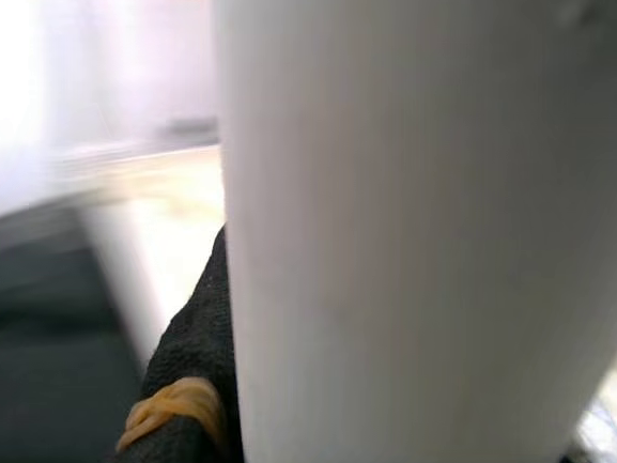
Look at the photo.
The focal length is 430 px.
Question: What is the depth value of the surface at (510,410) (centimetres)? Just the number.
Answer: 6.4

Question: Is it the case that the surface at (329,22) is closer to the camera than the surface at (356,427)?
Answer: yes

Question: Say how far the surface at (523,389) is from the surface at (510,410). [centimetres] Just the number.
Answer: 0.4

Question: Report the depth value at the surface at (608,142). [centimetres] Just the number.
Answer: 4.6

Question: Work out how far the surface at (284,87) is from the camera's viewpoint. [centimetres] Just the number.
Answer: 4.9

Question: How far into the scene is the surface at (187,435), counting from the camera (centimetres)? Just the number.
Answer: 6.2

